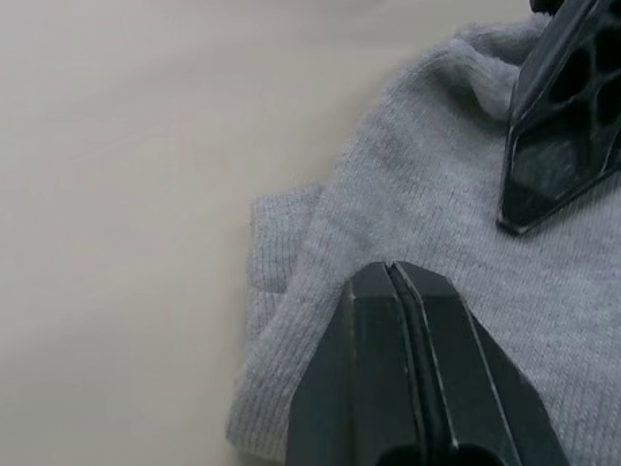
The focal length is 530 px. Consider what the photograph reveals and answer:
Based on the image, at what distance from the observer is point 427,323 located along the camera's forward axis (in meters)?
0.07

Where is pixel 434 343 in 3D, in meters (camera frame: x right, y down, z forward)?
(0.016, 0.014, 0.066)

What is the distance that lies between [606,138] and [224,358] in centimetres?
8.9

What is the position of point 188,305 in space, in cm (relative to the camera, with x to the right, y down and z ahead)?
(-2.5, 1.5, 11.1)

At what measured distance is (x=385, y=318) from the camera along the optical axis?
0.07 meters

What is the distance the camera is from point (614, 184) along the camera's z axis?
0.11m

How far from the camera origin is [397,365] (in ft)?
0.21

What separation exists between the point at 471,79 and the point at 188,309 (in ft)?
0.27

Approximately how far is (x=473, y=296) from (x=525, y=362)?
16mm

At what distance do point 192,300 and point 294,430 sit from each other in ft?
0.18

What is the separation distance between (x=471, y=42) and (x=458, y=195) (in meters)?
0.04

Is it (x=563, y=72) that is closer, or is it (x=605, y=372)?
(x=605, y=372)

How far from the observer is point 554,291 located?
0.09 metres

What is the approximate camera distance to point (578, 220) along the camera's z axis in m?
0.10

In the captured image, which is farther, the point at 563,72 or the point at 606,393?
the point at 563,72

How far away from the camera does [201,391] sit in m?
0.10

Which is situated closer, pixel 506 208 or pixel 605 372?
pixel 605 372

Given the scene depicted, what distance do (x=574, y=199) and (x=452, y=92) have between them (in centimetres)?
3.8

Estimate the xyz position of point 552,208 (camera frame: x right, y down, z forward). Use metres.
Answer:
(0.049, -0.005, 0.105)

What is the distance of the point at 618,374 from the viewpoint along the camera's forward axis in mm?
77

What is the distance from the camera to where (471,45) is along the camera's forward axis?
0.13 m
